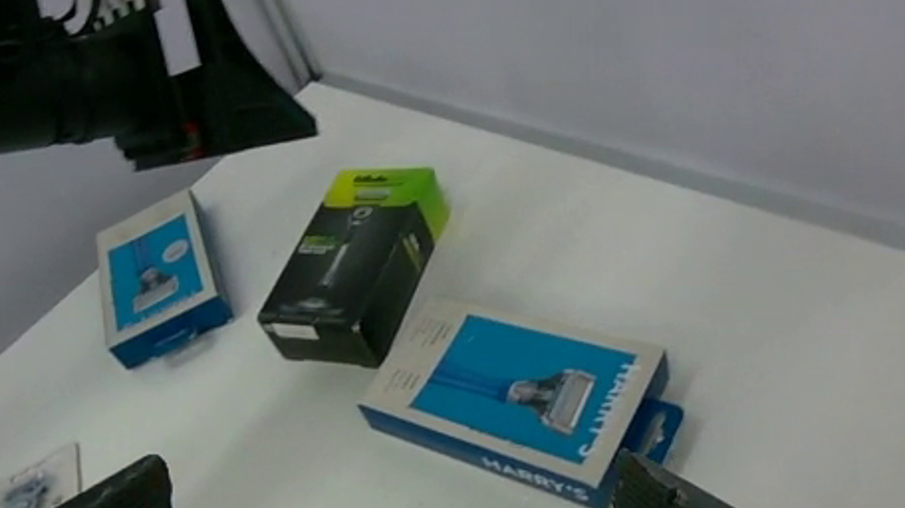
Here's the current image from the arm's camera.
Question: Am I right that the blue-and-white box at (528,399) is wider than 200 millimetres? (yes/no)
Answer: No

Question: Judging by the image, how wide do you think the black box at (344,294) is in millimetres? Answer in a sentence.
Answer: A grasp on the black box at (344,294) requires a jaw opening of about 105 millimetres.

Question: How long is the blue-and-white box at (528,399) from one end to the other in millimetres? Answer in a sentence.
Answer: Taking its longest dimension, the blue-and-white box at (528,399) measures about 208 millimetres.

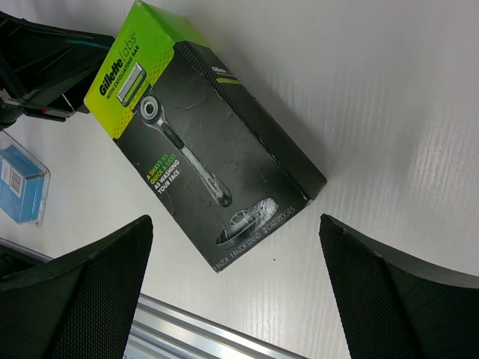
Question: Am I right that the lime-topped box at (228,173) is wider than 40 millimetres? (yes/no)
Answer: Yes

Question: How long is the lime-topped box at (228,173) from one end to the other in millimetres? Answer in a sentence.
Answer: Taking its longest dimension, the lime-topped box at (228,173) measures about 177 millimetres.

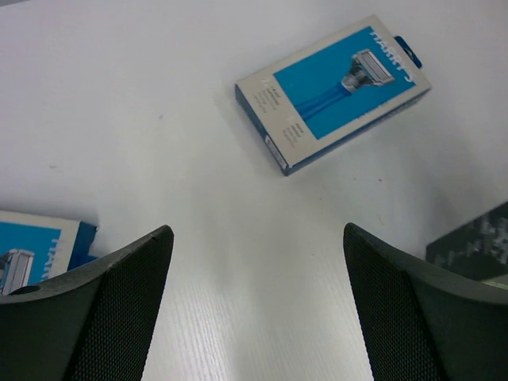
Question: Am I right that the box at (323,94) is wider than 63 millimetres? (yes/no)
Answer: Yes

